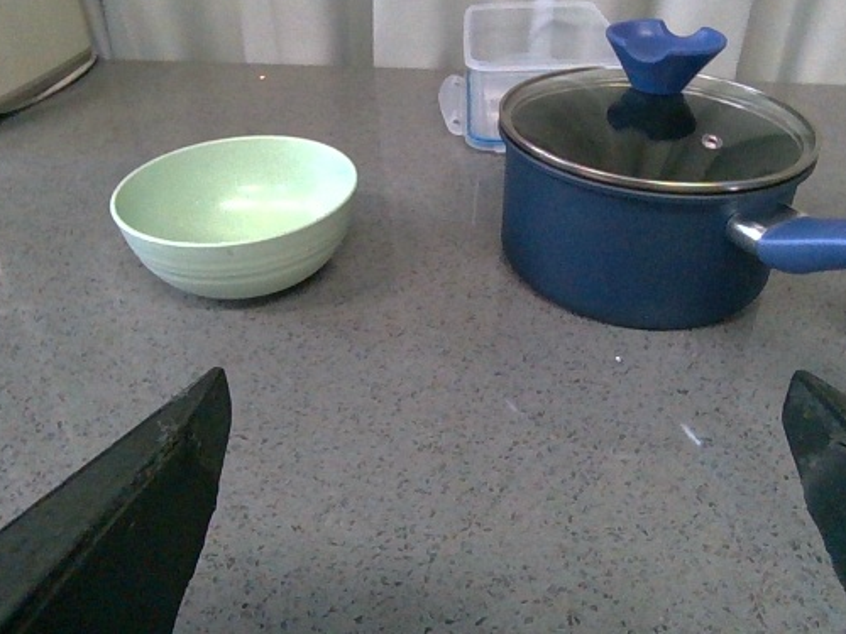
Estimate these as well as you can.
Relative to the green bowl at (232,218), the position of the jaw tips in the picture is lower.
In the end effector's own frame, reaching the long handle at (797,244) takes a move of 14.3 centimetres to the right, 7.5 centimetres down and 16.8 centimetres forward.
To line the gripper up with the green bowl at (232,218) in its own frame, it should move 14.1 centimetres to the left and 13.6 centimetres down.
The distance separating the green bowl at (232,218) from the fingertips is 36.1 centimetres.
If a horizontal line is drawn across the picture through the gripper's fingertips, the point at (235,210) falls above it.
